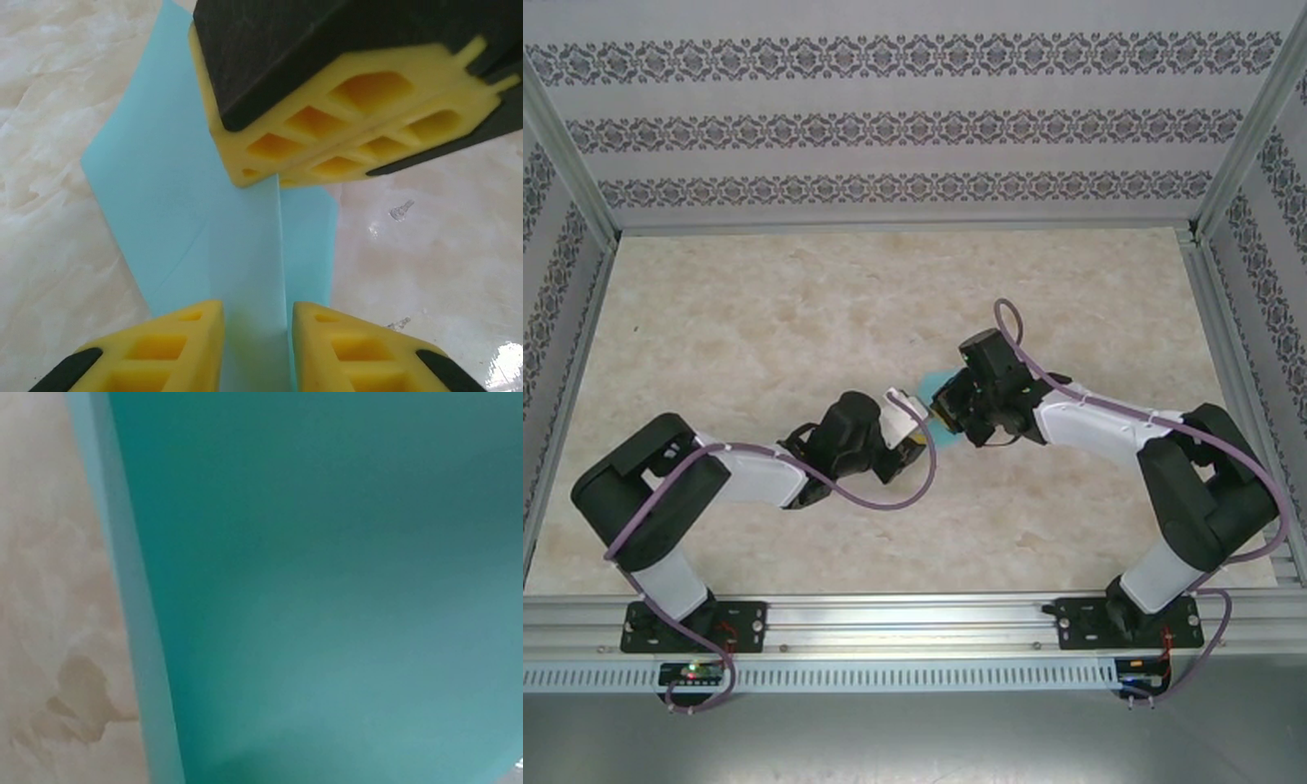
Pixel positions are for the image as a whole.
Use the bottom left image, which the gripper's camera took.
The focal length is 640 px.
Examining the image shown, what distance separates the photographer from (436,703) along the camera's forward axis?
126mm

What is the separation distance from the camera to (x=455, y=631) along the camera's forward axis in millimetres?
119

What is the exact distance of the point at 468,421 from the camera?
0.105 m

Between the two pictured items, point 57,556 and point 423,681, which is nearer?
point 423,681

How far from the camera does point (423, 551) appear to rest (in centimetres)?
11.6

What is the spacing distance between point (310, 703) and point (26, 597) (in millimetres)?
98

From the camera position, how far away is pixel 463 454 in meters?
0.107

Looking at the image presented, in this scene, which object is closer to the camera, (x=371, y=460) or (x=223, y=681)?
(x=371, y=460)

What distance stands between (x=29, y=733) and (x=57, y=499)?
0.335 ft

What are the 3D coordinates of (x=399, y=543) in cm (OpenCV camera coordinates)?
(2.4, -0.8, 11.8)

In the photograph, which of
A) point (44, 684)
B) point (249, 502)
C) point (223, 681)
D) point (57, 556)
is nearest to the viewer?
point (249, 502)

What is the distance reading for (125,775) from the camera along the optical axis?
200 millimetres

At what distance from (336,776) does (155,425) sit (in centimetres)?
8.7

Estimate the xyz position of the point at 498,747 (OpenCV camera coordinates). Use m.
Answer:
(0.043, 0.030, 0.125)

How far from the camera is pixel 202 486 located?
0.135m

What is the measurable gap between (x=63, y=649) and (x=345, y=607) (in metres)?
0.100

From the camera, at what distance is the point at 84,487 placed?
0.512 feet
